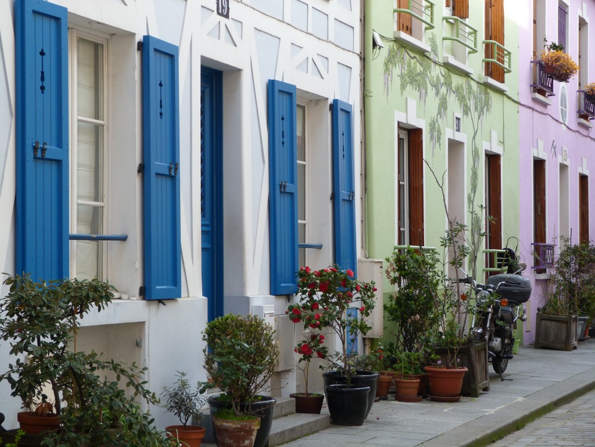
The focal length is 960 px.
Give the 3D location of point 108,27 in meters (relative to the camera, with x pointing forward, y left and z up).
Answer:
(6.59, 1.30, 1.35)

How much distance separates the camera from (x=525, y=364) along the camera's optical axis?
43.6ft

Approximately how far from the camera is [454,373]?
970cm

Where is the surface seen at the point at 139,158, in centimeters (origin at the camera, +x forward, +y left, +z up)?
(682, 113, 47)

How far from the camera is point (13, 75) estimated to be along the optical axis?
18.8 feet

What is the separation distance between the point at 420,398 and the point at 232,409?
3486mm

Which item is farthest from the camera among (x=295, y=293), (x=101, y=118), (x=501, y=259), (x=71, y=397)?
(x=501, y=259)

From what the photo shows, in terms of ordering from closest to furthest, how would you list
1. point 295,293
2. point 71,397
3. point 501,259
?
point 71,397 → point 295,293 → point 501,259

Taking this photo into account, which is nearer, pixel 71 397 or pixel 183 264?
pixel 71 397

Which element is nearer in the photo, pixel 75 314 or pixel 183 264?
pixel 75 314

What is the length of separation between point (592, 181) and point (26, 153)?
1715 centimetres

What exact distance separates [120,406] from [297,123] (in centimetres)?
523

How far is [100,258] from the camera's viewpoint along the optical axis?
22.3ft

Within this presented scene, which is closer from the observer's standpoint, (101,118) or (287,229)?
(101,118)

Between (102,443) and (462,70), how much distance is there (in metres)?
9.55

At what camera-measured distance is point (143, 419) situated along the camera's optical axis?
516cm

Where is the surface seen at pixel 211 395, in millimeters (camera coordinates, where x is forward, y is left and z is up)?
(7707, 695, -1383)

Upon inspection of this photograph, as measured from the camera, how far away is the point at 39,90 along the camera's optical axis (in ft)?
19.3

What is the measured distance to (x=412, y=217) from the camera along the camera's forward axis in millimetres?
12164

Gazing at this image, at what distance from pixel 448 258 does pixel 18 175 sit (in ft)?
26.6

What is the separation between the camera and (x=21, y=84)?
18.8ft

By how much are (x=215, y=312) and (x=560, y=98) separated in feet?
40.5

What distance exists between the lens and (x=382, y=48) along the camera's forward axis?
11.0 m
